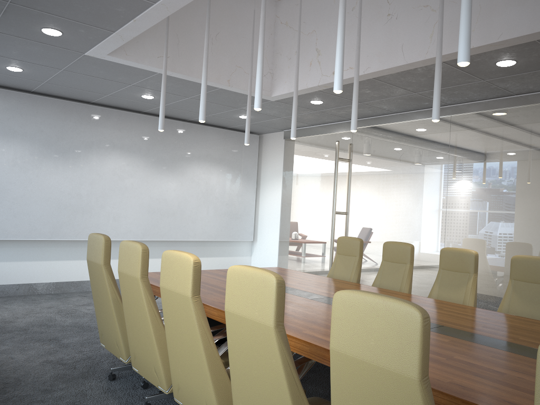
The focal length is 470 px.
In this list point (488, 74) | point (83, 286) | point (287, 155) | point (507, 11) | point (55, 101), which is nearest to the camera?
point (507, 11)

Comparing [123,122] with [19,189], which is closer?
[19,189]

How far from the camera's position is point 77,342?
18.4 feet

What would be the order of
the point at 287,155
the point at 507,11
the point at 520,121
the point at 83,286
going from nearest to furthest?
the point at 507,11
the point at 520,121
the point at 83,286
the point at 287,155

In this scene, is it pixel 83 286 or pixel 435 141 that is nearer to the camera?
pixel 435 141

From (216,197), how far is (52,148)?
3461 mm

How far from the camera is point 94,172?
8.61 m

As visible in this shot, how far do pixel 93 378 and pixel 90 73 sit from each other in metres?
4.21

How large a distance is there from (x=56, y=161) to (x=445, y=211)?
6.59 meters

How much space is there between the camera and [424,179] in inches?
300

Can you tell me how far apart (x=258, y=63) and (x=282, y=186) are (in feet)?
20.2

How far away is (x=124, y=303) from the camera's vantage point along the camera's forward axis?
3854 millimetres

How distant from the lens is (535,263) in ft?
15.0

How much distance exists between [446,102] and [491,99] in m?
0.62

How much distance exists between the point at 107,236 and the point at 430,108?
5.57 meters

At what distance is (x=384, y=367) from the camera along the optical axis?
1.75 m

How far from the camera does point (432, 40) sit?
5.17 meters

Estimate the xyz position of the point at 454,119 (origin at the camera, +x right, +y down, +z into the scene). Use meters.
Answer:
(2.86, -1.29, 7.26)

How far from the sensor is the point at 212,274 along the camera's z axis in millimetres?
5657

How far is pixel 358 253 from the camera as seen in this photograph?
6.33m

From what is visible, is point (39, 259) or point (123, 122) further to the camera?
point (123, 122)

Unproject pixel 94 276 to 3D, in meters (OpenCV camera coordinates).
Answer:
(-1.64, 0.69, 4.36)

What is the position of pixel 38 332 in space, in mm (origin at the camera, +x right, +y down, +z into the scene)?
(-2927, 1645, 5919)
